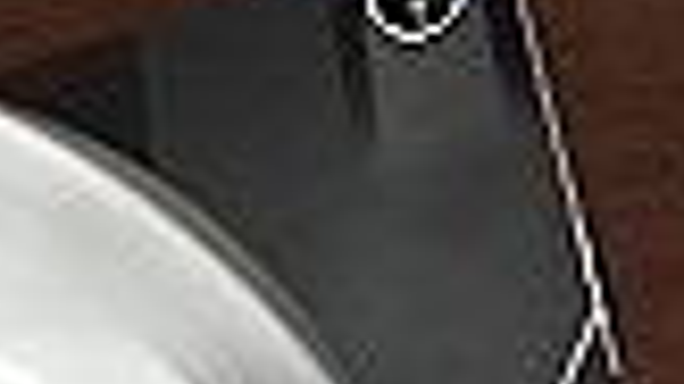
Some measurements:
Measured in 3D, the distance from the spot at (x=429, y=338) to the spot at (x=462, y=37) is 16.7 cm.
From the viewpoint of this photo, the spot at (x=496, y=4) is 44.6 cm away.
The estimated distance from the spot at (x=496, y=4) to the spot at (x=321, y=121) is 11.3 cm.
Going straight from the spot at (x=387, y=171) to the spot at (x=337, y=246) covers 5.0 cm.
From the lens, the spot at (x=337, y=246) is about 42.3 cm away.
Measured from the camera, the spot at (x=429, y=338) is 39.8 cm away.
